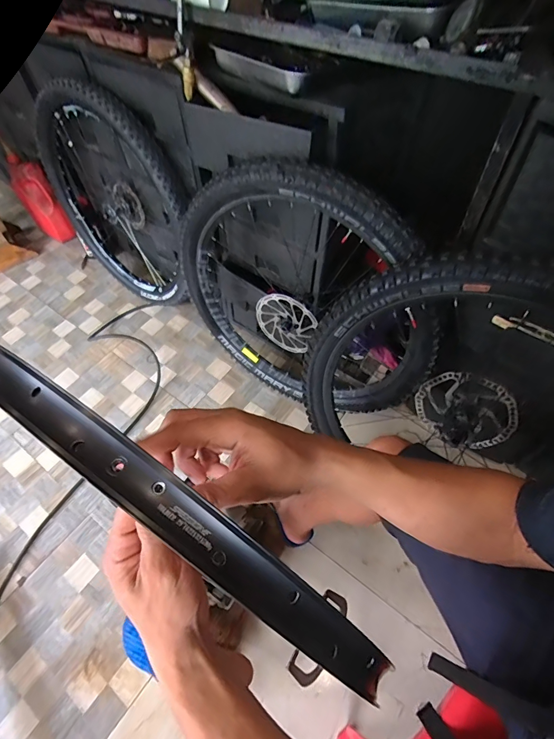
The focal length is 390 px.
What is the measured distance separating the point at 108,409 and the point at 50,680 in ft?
2.221

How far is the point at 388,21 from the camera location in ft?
1.858

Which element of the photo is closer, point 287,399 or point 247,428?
point 247,428

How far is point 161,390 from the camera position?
128.8 centimetres

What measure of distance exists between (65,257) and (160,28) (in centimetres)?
98.7

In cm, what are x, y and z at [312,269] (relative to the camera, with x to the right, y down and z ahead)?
(9.0, -25.3, 97.8)

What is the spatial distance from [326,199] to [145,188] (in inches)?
29.63

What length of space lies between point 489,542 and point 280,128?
0.731 metres

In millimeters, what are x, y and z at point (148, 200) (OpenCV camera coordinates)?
(-410, -539, 1229)

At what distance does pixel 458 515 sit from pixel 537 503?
2.62 inches

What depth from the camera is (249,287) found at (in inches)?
43.94

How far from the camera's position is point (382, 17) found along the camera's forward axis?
563 mm

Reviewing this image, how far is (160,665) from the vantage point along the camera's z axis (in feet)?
0.951

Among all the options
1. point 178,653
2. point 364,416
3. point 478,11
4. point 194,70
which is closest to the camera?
point 178,653

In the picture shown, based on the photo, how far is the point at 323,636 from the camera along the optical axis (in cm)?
27.2

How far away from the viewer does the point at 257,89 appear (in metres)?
0.761

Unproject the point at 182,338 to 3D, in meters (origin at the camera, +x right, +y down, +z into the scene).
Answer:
(-0.338, -0.110, 1.373)

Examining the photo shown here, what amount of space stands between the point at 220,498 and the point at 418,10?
67.5 cm

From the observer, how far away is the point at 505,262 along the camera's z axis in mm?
569

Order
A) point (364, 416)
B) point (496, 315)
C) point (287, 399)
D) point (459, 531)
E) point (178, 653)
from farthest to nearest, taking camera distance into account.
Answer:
point (287, 399) → point (364, 416) → point (496, 315) → point (459, 531) → point (178, 653)

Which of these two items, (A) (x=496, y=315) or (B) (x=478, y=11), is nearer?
(B) (x=478, y=11)

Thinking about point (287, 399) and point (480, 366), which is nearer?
point (480, 366)

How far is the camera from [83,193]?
146.3 cm
